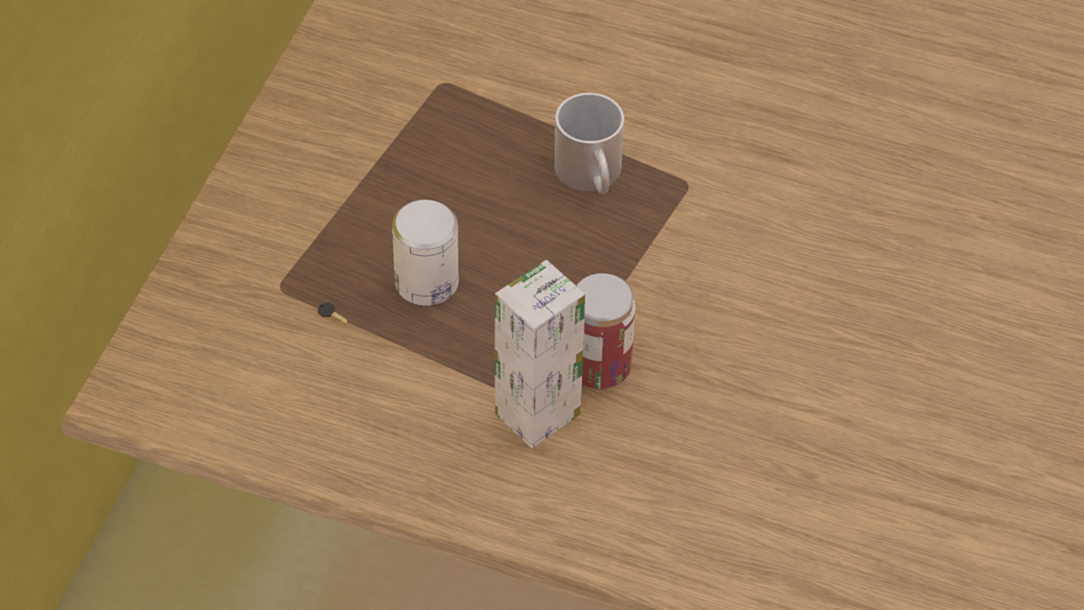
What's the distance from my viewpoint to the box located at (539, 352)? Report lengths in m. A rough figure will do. Around 2.8 m.
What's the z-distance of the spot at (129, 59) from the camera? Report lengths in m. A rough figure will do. Around 3.3 m.
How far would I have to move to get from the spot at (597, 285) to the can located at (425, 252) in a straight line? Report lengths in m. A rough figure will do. Around 0.2 m.
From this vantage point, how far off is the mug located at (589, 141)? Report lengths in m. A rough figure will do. Around 3.1 m.
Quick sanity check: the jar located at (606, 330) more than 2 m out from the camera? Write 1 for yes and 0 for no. 1
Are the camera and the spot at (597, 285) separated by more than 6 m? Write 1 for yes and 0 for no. 0
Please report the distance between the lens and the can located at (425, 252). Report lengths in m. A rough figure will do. Around 2.9 m.
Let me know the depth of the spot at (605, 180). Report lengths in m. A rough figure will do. Around 3.1 m.
